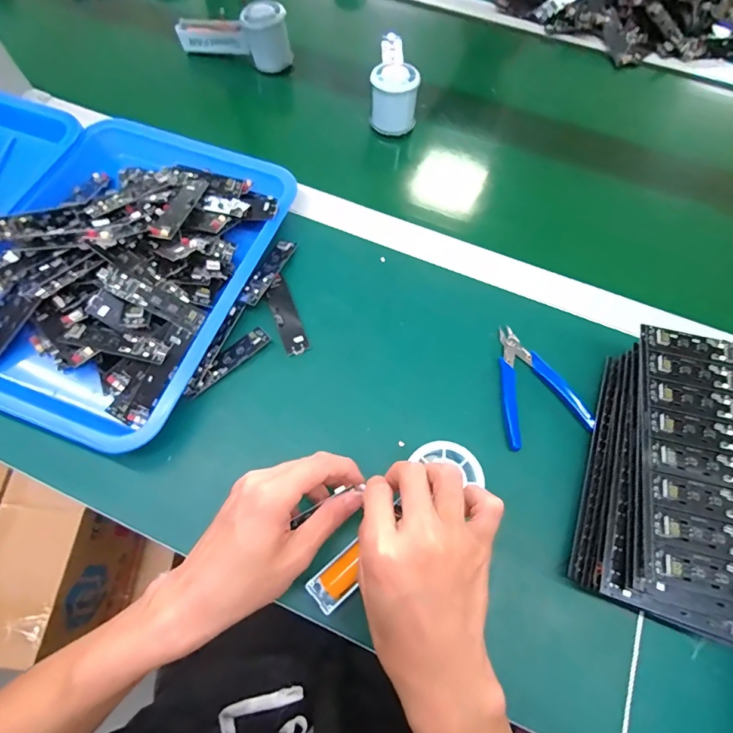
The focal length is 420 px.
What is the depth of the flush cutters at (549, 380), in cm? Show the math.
Opposite edges: (512, 330), (512, 451)
True span ≈ 11.1 cm
Apparent span = 451 - 330 = 121 px
Distance from the camera = focal length × true span / apparent span = 420 × 11.1 / 121 = 38.5 cm
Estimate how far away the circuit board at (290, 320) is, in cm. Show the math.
Opposite edges: (274, 281), (301, 354)
True span ≈ 7.8 cm
Apparent span = √((301 - 274)² + (354 - 281)²) = 78 px
Distance from the camera = focal length × true span / apparent span = 420 × 7.8 / 78 = 42.0 cm
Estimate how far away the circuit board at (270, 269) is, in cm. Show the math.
Opposite edges: (288, 241), (244, 305)
True span ≈ 7.9 cm
Apparent span = √((288 - 244)² + (305 - 241)²) = 78 px
Distance from the camera = focal length × true span / apparent span = 420 × 7.9 / 78 = 42.5 cm
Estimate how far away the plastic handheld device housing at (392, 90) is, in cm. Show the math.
Opposite edges: (394, 33), (394, 137)
True span ≈ 12.5 cm
Apparent span = 137 - 33 = 104 px
Distance from the camera = focal length × true span / apparent span = 420 × 12.5 / 104 = 50.5 cm
